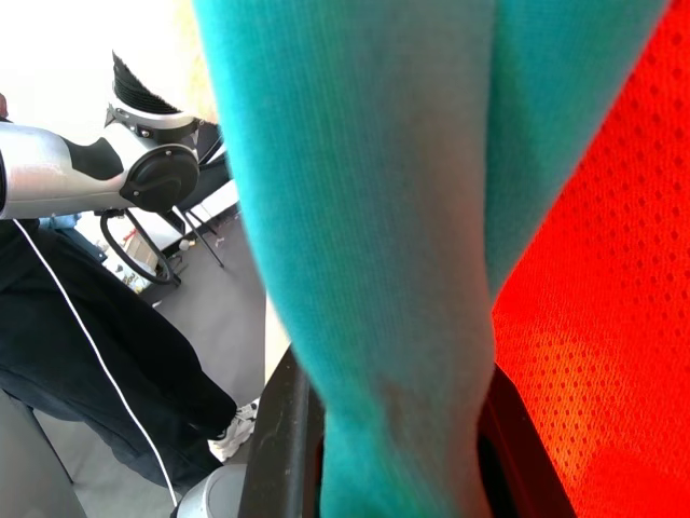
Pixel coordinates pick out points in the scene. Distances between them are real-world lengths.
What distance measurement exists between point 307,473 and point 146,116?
30.7 cm

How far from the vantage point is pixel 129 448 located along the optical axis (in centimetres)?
87.5

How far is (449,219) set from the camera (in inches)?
2.25

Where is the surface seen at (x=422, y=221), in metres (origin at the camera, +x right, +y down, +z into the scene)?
(0.011, -0.005, 0.056)

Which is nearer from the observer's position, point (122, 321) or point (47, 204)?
point (47, 204)

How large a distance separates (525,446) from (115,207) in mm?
342

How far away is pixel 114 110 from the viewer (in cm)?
30.3

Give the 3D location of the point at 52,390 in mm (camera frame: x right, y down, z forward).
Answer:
(-553, 253, 809)

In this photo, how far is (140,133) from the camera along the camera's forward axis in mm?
309

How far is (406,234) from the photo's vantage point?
0.184 feet

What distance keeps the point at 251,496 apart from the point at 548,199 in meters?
0.06

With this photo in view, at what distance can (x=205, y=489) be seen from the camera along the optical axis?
1.123ft

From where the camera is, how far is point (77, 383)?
32.35 inches

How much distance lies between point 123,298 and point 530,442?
965 mm

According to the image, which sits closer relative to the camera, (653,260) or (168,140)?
(653,260)

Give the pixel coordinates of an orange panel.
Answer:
(604, 324)

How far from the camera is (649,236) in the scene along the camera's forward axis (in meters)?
0.12

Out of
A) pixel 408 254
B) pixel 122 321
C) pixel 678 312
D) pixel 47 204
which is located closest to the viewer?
pixel 408 254
